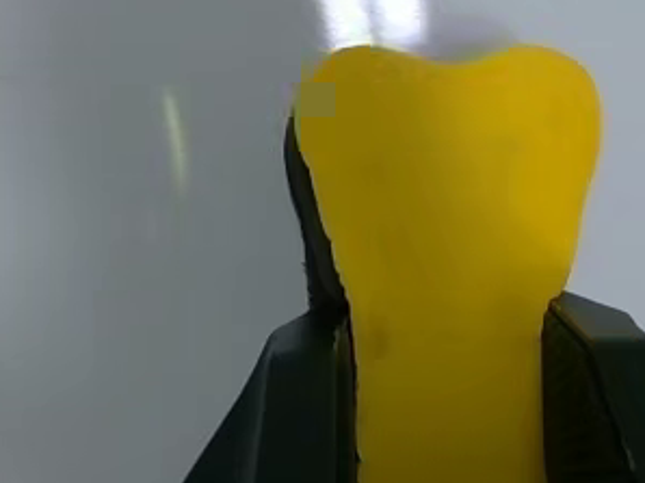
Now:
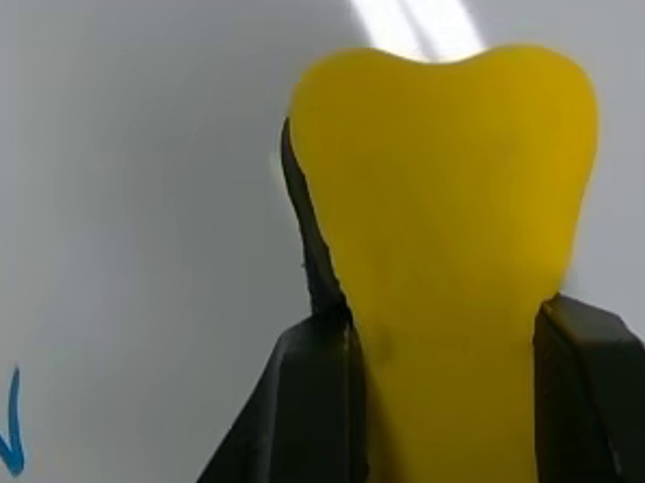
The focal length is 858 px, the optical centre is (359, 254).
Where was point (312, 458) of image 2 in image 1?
on the gripper
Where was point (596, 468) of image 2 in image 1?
on the gripper
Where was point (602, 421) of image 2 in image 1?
on the gripper
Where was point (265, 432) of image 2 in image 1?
on the gripper
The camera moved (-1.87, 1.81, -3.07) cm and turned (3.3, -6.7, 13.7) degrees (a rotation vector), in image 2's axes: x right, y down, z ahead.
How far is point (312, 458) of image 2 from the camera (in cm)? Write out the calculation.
Same point in image 1: it moves with the camera, so can't triangulate
Depth ~ 7.0 cm
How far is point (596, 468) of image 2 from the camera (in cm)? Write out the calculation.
Same point in image 1: it moves with the camera, so can't triangulate
Depth ~ 7.2 cm
